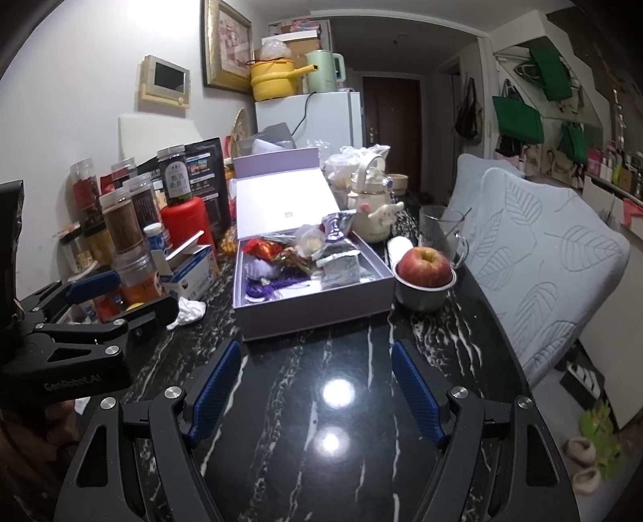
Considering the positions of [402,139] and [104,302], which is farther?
[402,139]

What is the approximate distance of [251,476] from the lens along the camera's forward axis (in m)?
0.17

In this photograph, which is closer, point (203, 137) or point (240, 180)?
point (240, 180)

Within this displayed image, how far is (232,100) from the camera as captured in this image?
35.80 inches

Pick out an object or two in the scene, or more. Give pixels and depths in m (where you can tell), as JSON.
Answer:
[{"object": "crumpled white tissue", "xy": [189, 311], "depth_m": 0.353}, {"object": "open lilac box", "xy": [314, 317], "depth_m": 0.328}, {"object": "teapot", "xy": [374, 209], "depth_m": 0.485}, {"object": "silver-purple snack packet", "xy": [338, 265], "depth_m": 0.374}, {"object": "glass mug", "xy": [438, 233]}, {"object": "steel bowl", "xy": [423, 299], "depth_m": 0.315}]

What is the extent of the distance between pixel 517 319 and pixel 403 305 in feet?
0.81

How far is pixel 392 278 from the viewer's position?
0.33 metres

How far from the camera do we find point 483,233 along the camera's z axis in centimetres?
49.9

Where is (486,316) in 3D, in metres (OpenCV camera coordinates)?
(0.266, 0.067, 0.318)

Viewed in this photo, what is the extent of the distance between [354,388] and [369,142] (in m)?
4.00

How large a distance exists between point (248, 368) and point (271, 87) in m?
1.17

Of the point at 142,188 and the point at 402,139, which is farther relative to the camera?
the point at 402,139

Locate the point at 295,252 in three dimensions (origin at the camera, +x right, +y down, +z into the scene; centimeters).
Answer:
(-3.6, -3.6, 42.7)

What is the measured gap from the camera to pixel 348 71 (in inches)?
112.46

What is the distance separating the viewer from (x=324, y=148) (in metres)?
0.84

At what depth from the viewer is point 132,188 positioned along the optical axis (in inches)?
12.63

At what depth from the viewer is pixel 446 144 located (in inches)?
104.35

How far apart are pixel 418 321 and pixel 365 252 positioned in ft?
0.50
